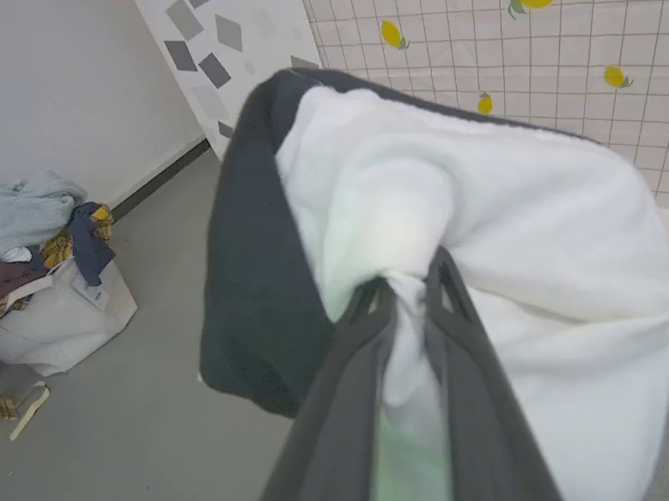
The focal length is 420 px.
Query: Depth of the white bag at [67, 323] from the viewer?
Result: ~107.5 centimeters
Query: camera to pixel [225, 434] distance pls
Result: ~86.9 centimeters
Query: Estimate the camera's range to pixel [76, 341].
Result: ~111.7 centimeters
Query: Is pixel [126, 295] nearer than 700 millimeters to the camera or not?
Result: No
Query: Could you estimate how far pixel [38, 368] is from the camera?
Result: ~114.5 centimeters
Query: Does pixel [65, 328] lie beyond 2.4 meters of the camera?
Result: No
